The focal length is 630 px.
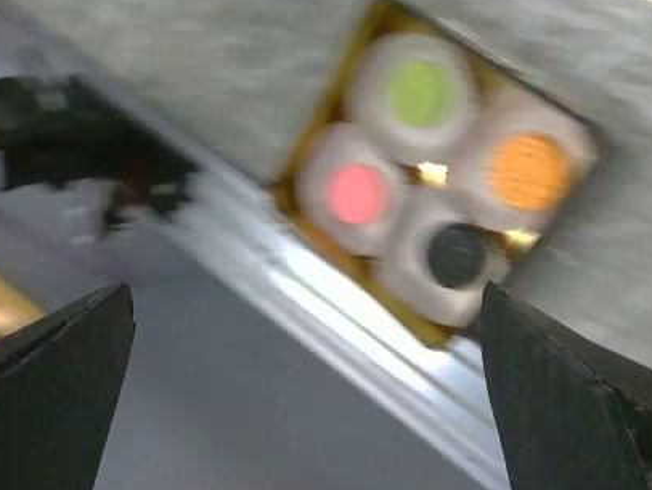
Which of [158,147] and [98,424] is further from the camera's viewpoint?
[158,147]

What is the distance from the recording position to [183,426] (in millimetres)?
631

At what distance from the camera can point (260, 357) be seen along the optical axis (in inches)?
22.06

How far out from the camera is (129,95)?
609mm

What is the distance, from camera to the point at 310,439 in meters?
0.542

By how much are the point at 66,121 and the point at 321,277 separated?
252 millimetres

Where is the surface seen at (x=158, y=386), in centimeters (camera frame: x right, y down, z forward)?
(-17.0, 14.3, 64.6)

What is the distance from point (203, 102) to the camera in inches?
21.90

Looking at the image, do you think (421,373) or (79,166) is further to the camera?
(79,166)

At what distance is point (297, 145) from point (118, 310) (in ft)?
1.073

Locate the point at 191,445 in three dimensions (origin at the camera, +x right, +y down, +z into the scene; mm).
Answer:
(-132, 198, 629)

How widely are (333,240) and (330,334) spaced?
89mm

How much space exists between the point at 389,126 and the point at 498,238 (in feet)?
0.366

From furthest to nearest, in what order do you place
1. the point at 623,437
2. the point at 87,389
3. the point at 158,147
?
1. the point at 158,147
2. the point at 87,389
3. the point at 623,437

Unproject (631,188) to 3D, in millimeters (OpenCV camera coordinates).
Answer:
(184, -34, 376)

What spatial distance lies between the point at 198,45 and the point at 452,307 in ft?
1.037

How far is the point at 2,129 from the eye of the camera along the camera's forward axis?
0.485 m

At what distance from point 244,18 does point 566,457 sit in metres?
0.487

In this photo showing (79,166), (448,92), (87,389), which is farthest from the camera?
(79,166)

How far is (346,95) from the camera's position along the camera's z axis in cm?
44.4

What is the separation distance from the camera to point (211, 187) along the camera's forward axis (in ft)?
1.858

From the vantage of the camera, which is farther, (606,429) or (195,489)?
(195,489)

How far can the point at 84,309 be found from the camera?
0.122 metres
